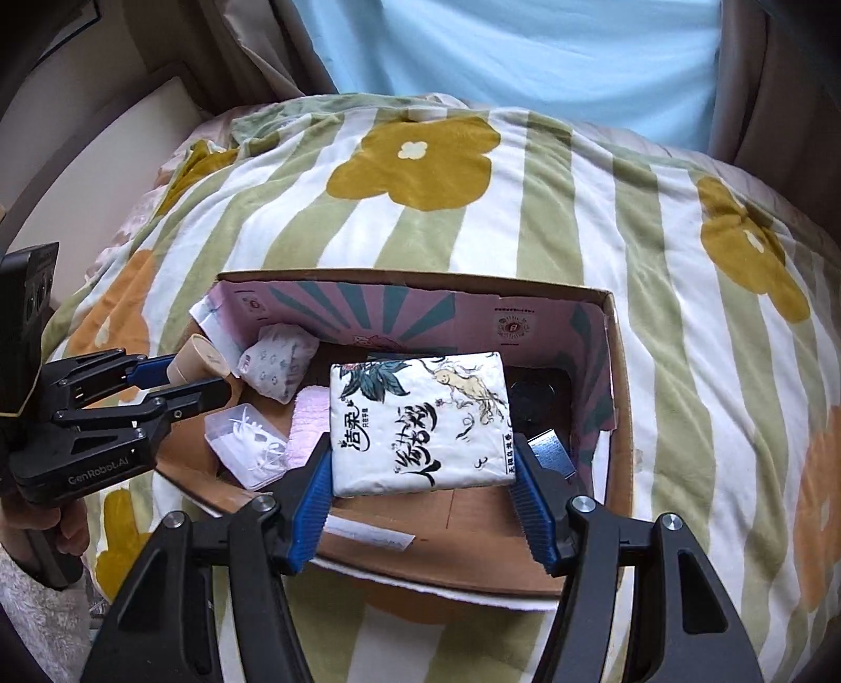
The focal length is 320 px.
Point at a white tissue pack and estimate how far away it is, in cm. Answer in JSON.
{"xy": [410, 423], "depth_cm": 10.3}
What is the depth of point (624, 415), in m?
0.133
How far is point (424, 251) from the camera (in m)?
0.310
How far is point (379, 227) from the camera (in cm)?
33.8
